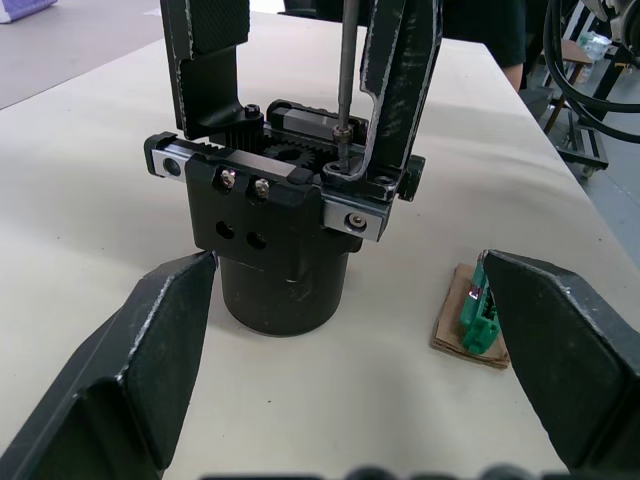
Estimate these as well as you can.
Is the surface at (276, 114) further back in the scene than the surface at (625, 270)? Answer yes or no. No
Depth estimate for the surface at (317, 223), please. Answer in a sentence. It's 10.6 centimeters away.
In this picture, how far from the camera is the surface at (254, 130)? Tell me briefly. Depth: 12.8 centimeters.
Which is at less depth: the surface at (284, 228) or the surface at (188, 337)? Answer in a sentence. The surface at (188, 337) is the nearer one.
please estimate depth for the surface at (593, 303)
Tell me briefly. Roughly 6.9 centimeters from the viewpoint.
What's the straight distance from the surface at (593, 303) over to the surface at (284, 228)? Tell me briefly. Close to 6.9 centimeters.
